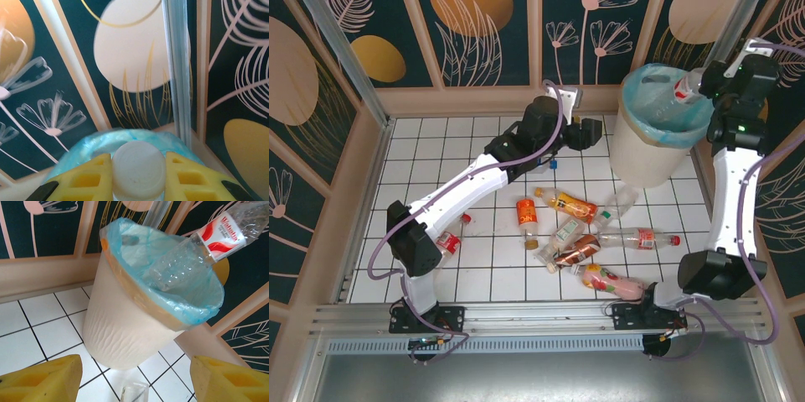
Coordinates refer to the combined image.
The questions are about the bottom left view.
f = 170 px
<question>From the wrist camera view, how far is the red-and-white label located at (222,236) from the fingertips, in centimetres? A rough figure will do. Write numbers in words.</question>
<answer>Twenty-four centimetres.</answer>
